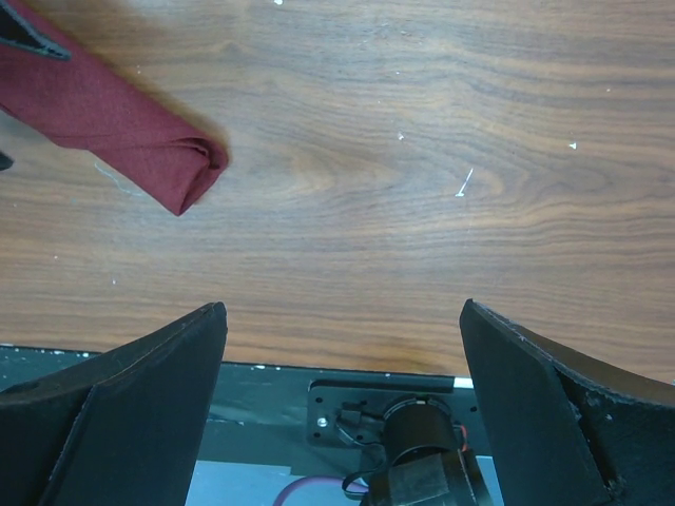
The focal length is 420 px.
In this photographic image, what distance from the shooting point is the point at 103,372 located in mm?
83

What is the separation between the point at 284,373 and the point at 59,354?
0.662 feet

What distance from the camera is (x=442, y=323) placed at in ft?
1.181

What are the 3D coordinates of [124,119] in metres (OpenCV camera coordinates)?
(-0.144, -0.092, 0.269)

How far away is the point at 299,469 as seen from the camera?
1.346 ft

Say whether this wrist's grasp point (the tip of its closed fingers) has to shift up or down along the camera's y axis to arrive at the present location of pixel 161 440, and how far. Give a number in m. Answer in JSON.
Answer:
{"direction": "down", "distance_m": 0.025}

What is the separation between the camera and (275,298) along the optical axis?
351 mm

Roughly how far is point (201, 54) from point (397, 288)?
228mm

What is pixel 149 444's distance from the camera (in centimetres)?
9.1

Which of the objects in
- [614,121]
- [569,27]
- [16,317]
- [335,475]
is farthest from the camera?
[335,475]

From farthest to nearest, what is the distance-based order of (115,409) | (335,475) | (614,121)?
(335,475), (614,121), (115,409)

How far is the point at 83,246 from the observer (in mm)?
333

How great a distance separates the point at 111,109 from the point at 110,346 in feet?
0.686

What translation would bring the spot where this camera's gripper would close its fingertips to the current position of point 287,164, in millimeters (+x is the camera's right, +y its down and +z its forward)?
(-43, -89, 163)

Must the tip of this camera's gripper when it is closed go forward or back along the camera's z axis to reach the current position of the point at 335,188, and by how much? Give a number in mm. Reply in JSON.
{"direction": "forward", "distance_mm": 169}

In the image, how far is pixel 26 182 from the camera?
0.315 metres

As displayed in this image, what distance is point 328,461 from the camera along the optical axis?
407 millimetres

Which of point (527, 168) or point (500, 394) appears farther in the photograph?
point (527, 168)

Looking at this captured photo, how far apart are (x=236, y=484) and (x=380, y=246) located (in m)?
0.288

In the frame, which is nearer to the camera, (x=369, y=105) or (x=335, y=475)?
(x=369, y=105)

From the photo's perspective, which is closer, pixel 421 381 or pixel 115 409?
pixel 115 409

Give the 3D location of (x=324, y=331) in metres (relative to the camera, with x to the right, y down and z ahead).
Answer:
(-0.019, 0.063, 0.363)

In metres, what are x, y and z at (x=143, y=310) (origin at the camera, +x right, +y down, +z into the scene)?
(-0.173, 0.044, 0.354)

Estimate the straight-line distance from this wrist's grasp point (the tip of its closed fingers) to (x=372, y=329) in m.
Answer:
0.218

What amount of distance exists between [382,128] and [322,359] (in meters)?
0.205

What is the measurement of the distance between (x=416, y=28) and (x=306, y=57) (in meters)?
0.077

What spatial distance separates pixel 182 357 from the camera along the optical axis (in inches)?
4.32
